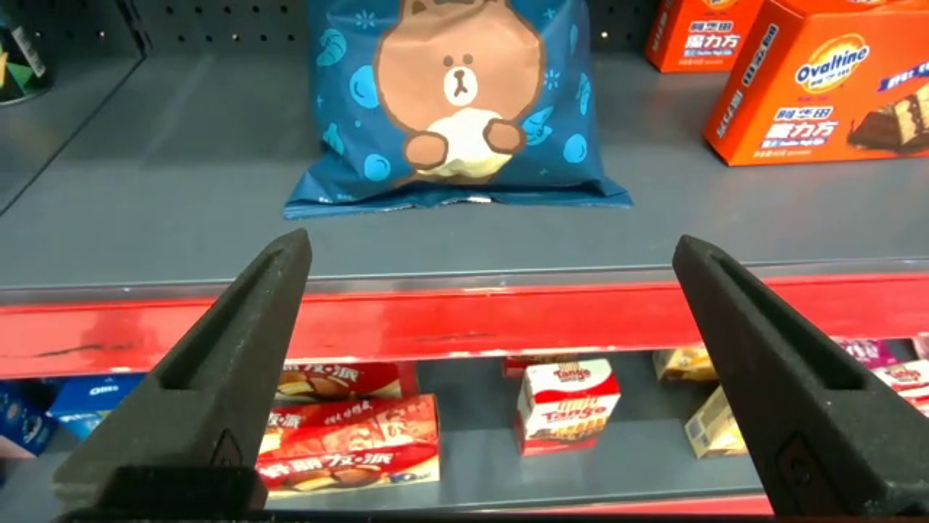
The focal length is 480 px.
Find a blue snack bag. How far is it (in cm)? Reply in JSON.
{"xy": [456, 111], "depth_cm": 24.8}
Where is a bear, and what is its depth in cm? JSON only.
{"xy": [459, 60], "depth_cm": 24.0}
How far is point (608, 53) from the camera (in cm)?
46.8
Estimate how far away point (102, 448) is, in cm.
6.5
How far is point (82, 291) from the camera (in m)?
0.243
